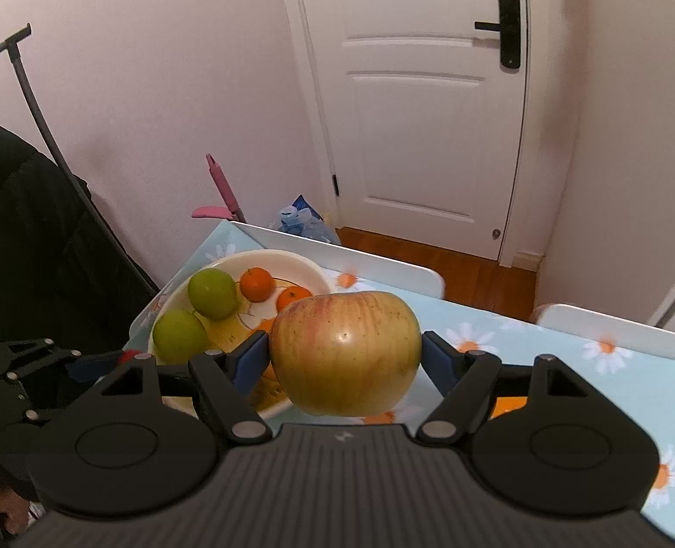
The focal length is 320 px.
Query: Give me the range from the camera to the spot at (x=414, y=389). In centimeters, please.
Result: roughly 25 centimeters
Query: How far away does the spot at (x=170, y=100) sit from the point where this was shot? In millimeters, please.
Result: roughly 668 millimeters
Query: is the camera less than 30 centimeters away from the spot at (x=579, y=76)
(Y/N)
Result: N
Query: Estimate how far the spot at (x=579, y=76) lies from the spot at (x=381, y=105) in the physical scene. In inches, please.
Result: roughly 28 inches
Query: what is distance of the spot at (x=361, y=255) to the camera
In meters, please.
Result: roughly 0.32 meters
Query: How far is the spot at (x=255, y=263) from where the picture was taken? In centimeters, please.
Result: roughly 35 centimeters
